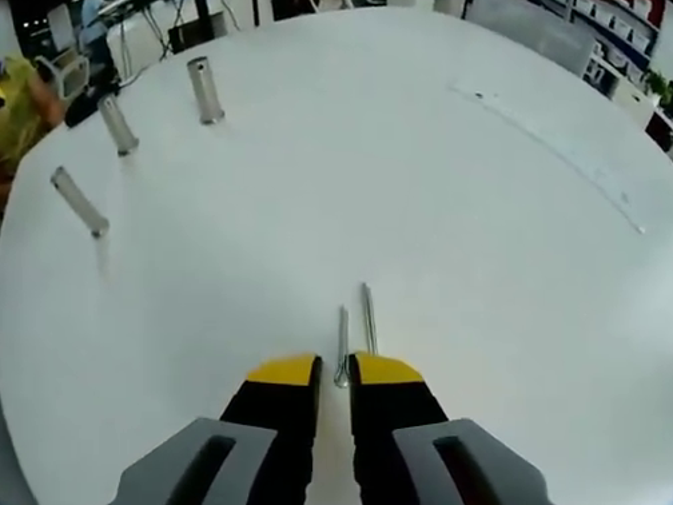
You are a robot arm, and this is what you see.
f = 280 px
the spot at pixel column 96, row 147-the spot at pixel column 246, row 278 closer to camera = The spot at pixel column 246, row 278
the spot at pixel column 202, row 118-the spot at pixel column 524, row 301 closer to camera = The spot at pixel column 524, row 301
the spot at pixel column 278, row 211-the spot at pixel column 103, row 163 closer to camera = The spot at pixel column 278, row 211
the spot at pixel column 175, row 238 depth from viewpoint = 16 centimeters
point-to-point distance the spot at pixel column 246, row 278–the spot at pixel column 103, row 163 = 22 centimeters
